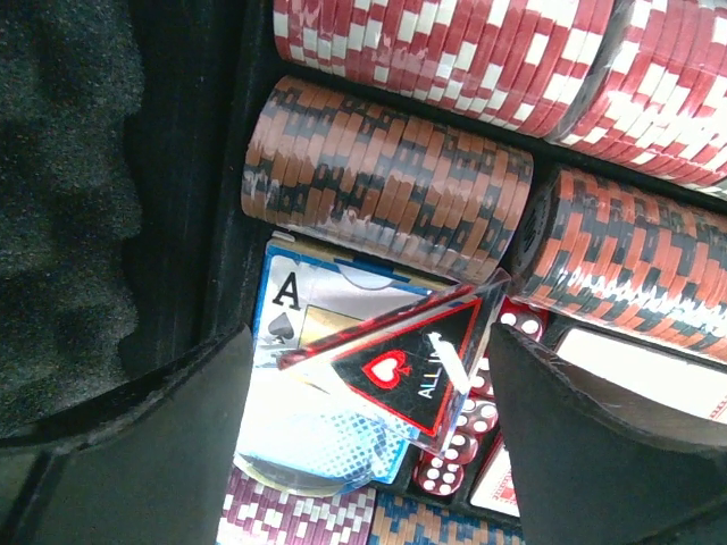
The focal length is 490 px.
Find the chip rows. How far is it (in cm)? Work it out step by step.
Position in the image: (390, 170)
Edge pixels: (251, 140), (517, 225)
Apparent span = √((517 − 251)² + (225 − 140)²) = 279 px
Real span ≈ 6.7 cm
Depth = focal length × real span / apparent span = 490 × 6.7 / 279 = 11.8 cm
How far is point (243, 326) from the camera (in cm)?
14.1
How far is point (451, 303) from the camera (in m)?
0.149
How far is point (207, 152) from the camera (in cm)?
12.6
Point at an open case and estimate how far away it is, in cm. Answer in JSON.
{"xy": [3, 170], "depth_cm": 10.2}
